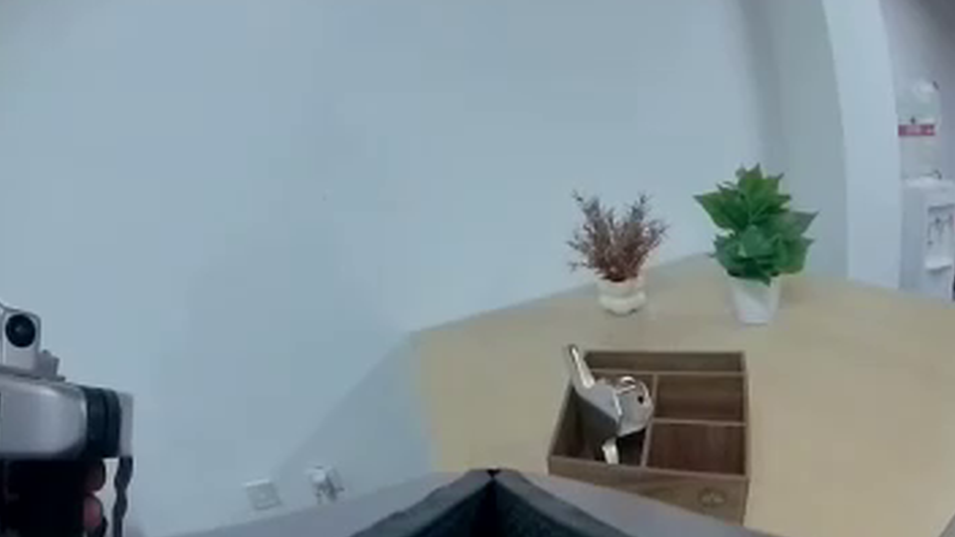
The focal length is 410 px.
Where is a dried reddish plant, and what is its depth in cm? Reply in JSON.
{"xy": [611, 245], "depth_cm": 87.7}
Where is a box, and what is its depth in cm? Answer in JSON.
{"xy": [690, 456], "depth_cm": 36.2}
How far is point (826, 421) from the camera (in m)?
0.411
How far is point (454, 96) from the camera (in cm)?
99.6
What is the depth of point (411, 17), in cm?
92.9
